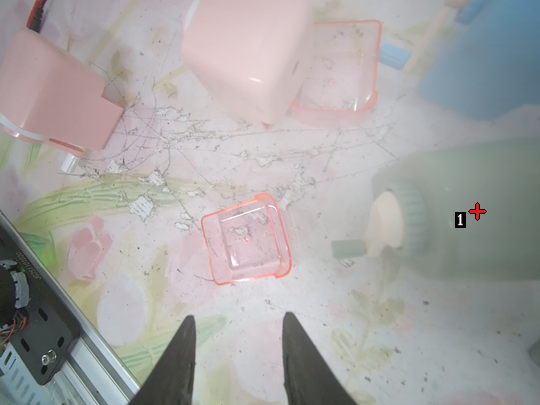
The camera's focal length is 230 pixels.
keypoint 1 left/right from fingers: 88 millimeters right
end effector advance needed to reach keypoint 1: 11 millimeters
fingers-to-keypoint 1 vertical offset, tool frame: 47 millimeters up
